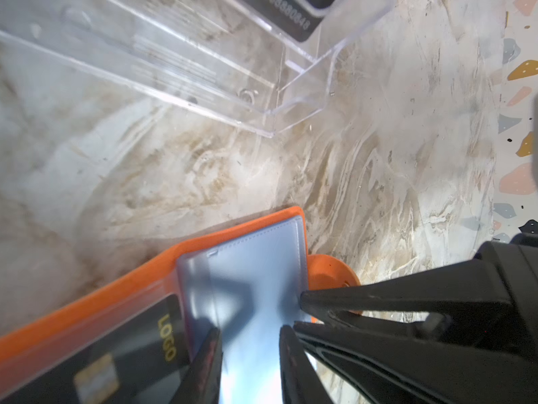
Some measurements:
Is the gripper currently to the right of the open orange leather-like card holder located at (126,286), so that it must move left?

Yes

